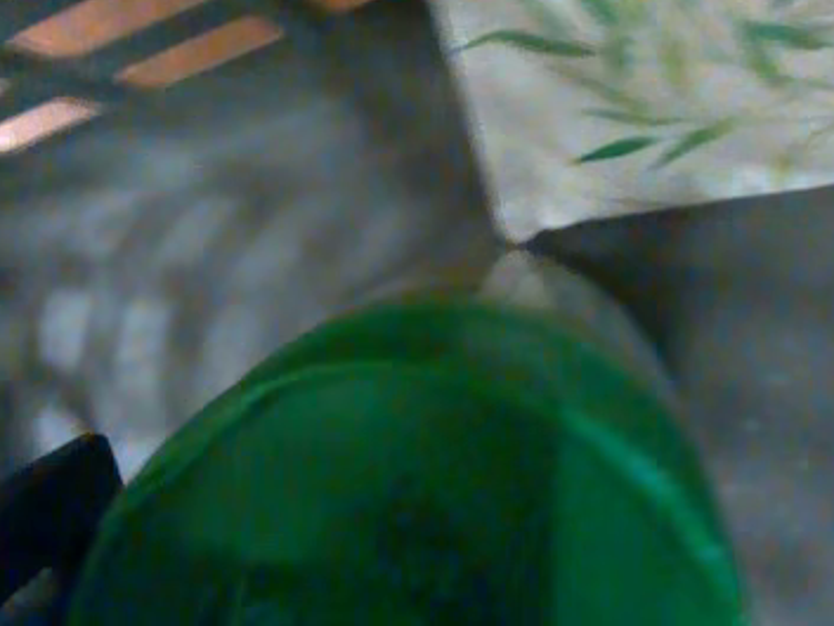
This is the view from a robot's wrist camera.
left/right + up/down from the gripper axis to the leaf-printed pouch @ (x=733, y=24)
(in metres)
right by 0.029 m, up by 0.050 m
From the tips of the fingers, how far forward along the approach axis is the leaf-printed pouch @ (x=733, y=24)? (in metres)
about 0.024 m
